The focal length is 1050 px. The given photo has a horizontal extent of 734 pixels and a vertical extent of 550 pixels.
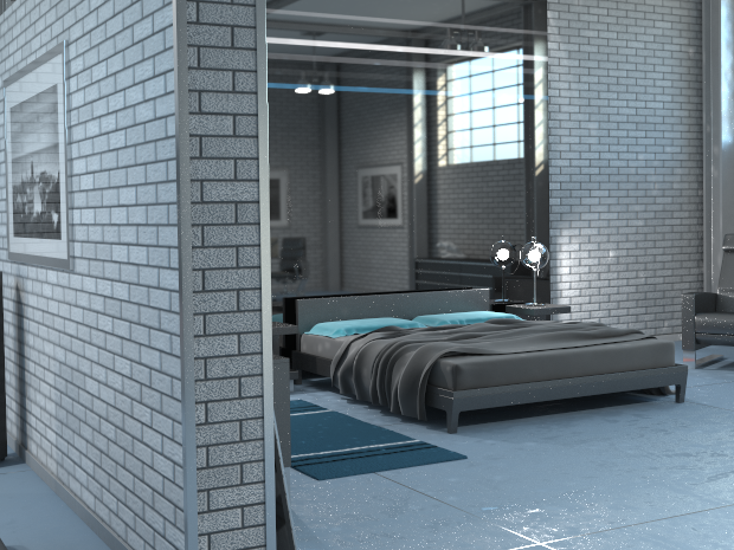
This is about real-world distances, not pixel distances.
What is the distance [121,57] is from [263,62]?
71cm

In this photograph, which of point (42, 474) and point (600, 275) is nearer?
point (42, 474)

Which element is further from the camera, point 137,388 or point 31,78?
point 31,78

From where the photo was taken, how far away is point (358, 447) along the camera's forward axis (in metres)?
5.92

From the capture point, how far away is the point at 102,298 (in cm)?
422

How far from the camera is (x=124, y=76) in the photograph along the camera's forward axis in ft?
12.6

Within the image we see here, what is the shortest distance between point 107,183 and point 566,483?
264 cm

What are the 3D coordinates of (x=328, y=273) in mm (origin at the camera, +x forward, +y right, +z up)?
(8486, -312, 11)

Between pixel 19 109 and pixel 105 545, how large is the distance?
2447 millimetres

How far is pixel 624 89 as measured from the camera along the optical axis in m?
10.1

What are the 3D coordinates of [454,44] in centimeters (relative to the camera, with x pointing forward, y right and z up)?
(898, 75, 198)

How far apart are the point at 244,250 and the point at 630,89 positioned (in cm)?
753

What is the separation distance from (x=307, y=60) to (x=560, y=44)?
271 cm

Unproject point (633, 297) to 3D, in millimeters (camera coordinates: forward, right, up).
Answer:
(10300, 2598, -217)

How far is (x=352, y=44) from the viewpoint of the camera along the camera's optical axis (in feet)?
27.9

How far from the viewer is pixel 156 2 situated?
3472 mm

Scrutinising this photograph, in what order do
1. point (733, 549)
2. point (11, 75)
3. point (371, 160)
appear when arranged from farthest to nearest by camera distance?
point (371, 160) → point (11, 75) → point (733, 549)

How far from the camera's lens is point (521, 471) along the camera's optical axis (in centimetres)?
540

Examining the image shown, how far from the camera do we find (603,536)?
14.2 feet

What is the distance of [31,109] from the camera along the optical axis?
5218 mm

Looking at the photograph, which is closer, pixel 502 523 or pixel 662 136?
pixel 502 523

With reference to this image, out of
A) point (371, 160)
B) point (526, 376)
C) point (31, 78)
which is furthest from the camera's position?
point (371, 160)

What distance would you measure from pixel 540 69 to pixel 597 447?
452cm
